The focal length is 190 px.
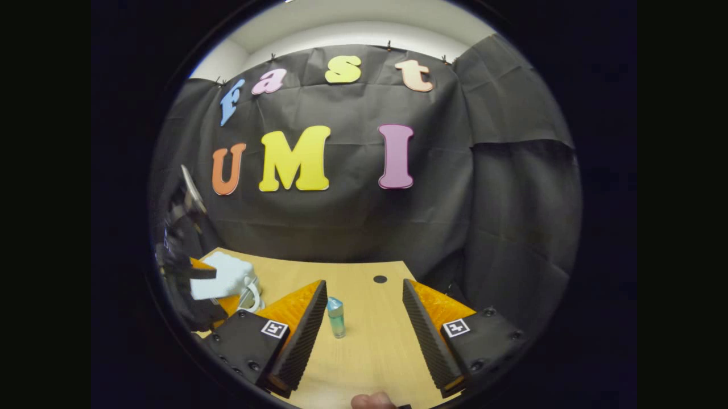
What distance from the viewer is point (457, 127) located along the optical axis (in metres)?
0.687

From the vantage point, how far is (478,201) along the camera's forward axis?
716 mm

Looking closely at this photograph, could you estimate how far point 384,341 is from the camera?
1.184 feet

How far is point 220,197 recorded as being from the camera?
735 mm

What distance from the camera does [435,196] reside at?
2.491 ft

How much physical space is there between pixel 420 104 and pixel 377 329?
967 millimetres

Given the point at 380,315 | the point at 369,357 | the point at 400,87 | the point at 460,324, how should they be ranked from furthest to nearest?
the point at 400,87 → the point at 380,315 → the point at 369,357 → the point at 460,324

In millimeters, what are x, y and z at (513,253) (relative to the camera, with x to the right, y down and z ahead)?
(592, 141, 532)

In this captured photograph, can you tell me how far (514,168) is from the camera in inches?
19.98

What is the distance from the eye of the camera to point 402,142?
67.9 centimetres

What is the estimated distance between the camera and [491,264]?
63.7 centimetres

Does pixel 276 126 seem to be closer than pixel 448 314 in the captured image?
No

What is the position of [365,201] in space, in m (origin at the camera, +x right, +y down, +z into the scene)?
(0.023, -0.092, 0.732)

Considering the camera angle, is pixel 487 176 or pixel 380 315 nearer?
pixel 380 315

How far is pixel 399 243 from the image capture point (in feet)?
2.610

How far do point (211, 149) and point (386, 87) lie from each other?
942 mm

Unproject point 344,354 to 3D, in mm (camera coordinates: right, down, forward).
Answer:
(-36, 338, 315)

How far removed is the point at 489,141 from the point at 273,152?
939mm

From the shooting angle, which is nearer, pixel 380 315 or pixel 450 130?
pixel 380 315

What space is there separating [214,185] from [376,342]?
1019mm

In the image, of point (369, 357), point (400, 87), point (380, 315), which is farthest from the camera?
point (400, 87)

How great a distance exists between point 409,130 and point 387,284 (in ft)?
2.257

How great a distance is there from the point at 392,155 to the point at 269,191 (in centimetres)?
54.0
